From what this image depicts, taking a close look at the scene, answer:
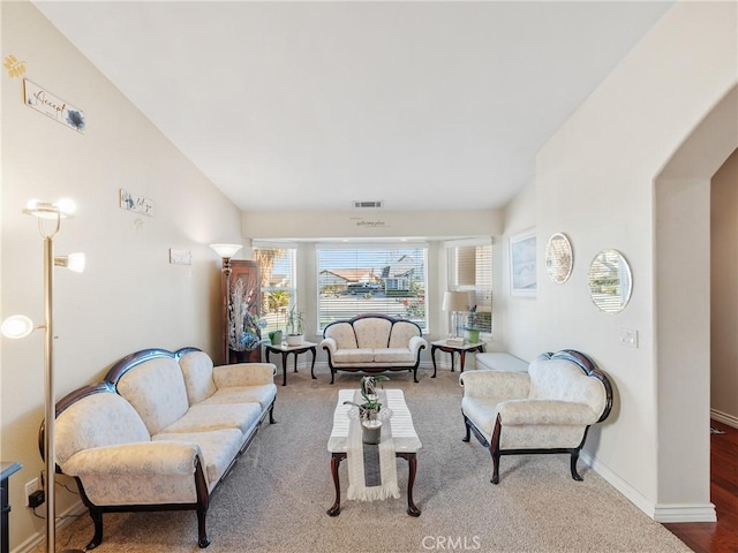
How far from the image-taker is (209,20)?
215 cm

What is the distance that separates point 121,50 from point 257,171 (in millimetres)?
1852

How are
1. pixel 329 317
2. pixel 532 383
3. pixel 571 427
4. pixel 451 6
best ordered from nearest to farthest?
pixel 451 6, pixel 571 427, pixel 532 383, pixel 329 317

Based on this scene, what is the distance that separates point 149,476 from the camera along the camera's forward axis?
6.26 feet

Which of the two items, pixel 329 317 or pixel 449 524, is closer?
pixel 449 524

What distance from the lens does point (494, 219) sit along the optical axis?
5.44m

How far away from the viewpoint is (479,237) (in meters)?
5.55

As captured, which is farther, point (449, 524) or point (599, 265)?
point (599, 265)

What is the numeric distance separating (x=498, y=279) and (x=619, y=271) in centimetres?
302

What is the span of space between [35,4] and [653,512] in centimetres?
476

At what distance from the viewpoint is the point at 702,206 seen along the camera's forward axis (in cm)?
212

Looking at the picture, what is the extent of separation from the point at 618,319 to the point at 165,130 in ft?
13.6

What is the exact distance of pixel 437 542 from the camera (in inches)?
77.5

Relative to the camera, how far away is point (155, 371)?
9.02ft

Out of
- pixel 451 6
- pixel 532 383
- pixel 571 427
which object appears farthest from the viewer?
pixel 532 383

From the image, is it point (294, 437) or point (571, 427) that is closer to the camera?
point (571, 427)

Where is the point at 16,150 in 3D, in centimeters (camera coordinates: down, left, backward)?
(-70, 194, -190)

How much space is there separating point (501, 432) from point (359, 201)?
3611 mm

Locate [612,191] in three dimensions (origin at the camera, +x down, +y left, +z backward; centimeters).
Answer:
(-62, -178, -251)

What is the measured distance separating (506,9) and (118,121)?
2.89 metres

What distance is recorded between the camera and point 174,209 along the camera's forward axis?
139 inches

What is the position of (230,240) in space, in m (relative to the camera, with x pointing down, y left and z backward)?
(-0.52, 2.00, -4.98)

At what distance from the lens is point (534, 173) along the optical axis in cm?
428
